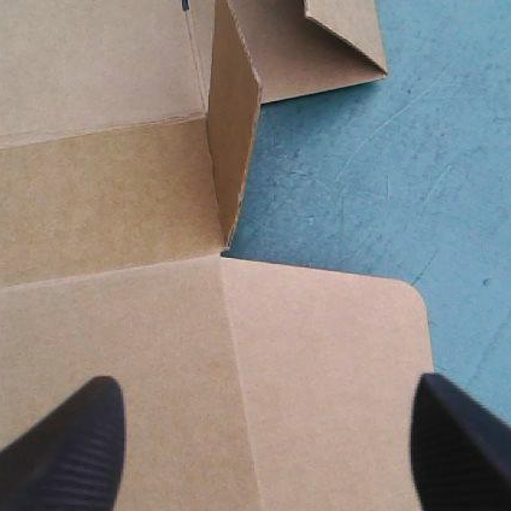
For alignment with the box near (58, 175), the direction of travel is left.
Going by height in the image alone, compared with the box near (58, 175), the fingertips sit lower.
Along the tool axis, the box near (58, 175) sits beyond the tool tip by 22.4 cm.
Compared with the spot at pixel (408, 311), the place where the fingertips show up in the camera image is lower.
